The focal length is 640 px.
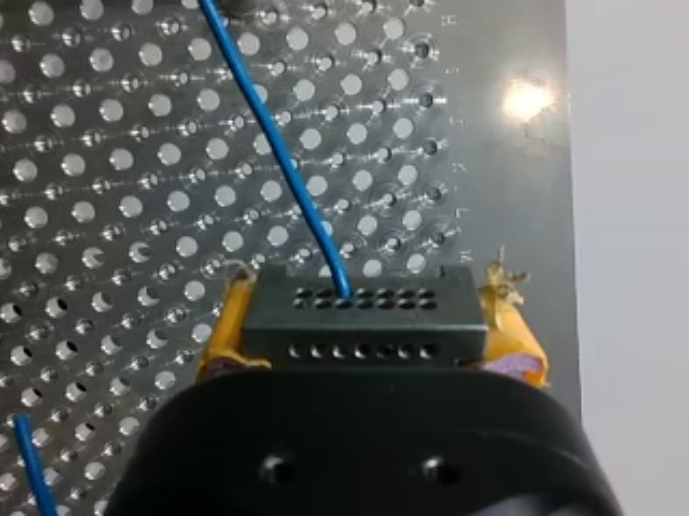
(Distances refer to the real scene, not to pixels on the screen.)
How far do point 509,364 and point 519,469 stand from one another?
0.175 ft

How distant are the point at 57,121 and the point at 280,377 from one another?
8.79 inches

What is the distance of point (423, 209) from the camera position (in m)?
0.283

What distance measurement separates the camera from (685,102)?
291mm

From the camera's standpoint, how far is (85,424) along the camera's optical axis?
297mm

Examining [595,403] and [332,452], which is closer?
[332,452]

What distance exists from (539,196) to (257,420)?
0.231 m

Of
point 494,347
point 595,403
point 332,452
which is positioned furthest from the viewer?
point 595,403

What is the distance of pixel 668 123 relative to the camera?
293 millimetres

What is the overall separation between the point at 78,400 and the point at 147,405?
30 millimetres

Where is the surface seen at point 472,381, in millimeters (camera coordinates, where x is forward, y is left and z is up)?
(84, -17, -16)

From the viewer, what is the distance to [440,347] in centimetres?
12.1

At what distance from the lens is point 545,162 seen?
0.280 m

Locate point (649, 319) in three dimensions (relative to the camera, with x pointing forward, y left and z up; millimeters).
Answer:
(315, -150, -30)

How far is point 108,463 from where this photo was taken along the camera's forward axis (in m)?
0.301

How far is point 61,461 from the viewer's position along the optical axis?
0.300 metres

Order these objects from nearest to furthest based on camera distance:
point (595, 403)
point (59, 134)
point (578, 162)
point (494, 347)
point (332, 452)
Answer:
1. point (332, 452)
2. point (494, 347)
3. point (59, 134)
4. point (578, 162)
5. point (595, 403)

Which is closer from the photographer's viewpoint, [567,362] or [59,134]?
[59,134]

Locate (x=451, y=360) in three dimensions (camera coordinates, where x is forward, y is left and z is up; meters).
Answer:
(0.122, -0.020, -0.019)

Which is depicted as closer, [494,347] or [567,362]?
[494,347]

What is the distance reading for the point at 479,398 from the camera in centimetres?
8.1

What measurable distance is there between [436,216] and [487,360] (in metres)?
0.166
